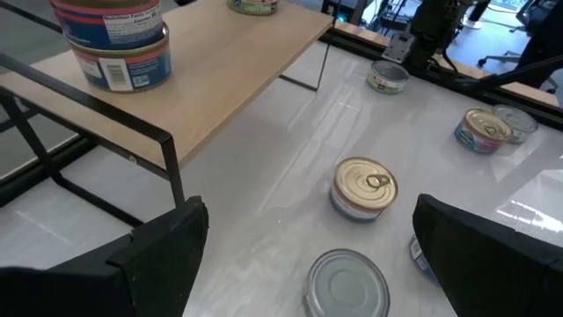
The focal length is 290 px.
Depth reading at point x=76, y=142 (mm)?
403 millimetres.
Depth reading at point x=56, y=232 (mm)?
324 millimetres.
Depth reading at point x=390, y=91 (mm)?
626 millimetres.
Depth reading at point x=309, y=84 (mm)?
611 millimetres.
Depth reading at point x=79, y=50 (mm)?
233 millimetres.
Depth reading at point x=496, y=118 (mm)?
540 millimetres.
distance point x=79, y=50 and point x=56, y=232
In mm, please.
216 millimetres.
